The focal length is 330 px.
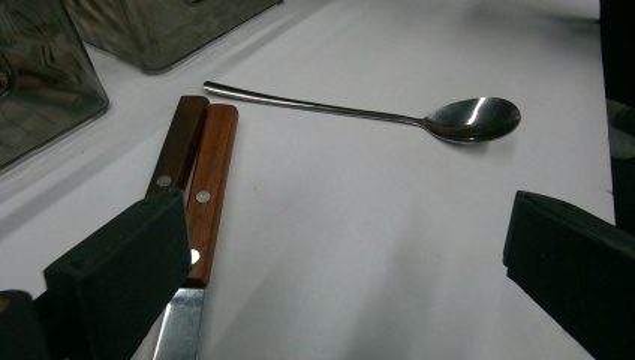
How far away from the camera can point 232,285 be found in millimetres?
128

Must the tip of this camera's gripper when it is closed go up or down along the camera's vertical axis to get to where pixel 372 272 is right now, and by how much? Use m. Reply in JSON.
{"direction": "down", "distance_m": 0.032}

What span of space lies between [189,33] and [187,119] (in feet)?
0.24

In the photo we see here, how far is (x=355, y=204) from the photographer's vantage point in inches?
6.26

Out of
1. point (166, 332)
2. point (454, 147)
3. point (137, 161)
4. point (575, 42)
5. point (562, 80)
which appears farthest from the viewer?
point (575, 42)

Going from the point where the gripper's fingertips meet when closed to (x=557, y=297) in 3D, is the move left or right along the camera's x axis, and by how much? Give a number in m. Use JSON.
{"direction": "right", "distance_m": 0.042}

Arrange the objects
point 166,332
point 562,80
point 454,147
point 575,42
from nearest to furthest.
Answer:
point 166,332 < point 454,147 < point 562,80 < point 575,42

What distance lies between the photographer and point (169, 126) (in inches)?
6.42

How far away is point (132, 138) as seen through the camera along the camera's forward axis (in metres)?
0.17

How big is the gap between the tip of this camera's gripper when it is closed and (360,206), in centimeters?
4.7

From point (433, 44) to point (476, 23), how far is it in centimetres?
7.3

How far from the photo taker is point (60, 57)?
14.6 centimetres

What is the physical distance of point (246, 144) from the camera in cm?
17.5

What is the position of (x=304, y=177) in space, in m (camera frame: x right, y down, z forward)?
(-0.006, -0.001, 0.166)

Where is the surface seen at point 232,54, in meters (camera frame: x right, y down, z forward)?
(-0.059, -0.087, 0.226)

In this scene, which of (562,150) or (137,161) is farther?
(562,150)

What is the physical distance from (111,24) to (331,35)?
0.495 feet

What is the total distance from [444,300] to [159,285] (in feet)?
0.36

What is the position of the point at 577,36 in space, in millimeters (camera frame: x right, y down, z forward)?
(246, -135, 305)

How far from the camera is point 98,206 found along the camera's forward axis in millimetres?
143

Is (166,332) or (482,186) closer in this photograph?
(166,332)

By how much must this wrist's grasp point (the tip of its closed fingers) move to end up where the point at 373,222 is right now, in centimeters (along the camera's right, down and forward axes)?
(1.7, 1.3, 4.0)

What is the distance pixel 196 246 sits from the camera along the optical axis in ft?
0.41

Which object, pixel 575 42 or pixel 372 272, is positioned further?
pixel 575 42

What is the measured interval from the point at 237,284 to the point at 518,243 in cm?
9.8

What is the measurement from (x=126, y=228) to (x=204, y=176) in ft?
0.28

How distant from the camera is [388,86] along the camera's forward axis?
0.22 metres
